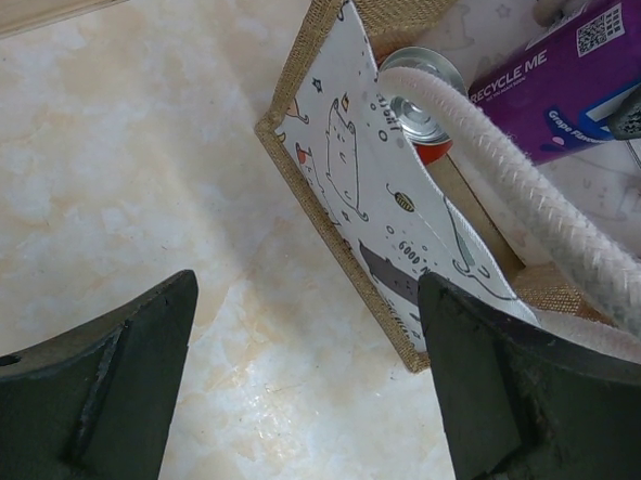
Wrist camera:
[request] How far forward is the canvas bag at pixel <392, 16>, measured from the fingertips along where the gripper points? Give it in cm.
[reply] 12 cm
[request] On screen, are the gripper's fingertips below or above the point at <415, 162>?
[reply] Below
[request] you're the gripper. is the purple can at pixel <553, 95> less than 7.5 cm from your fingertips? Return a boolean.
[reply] False
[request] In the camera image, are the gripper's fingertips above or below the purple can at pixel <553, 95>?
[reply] Below
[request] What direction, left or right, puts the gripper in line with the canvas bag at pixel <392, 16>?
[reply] Right
